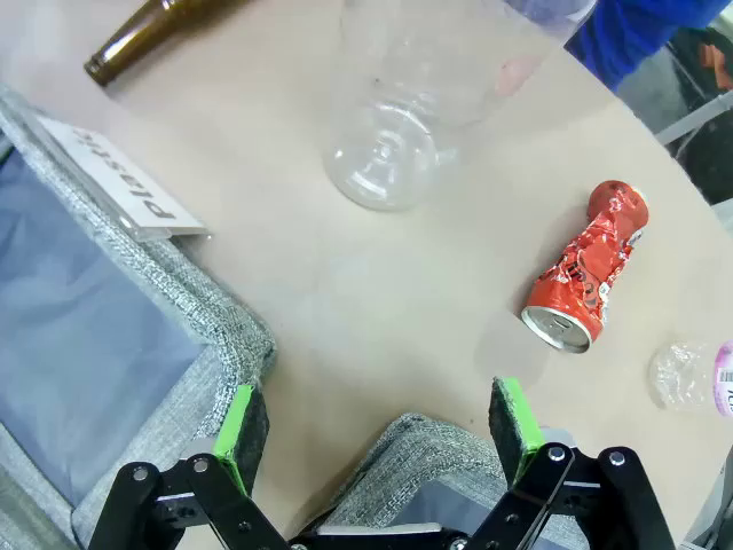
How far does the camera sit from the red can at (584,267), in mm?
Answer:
Looks like 246 millimetres.
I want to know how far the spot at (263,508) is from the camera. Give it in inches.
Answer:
About 9.2 inches from the camera.
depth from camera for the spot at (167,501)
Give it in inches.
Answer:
That's 3.2 inches.
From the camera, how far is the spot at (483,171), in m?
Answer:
The camera is 0.285 metres from the spot at (483,171).
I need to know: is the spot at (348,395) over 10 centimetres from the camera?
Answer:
Yep
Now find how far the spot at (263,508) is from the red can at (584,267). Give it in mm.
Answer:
259 millimetres
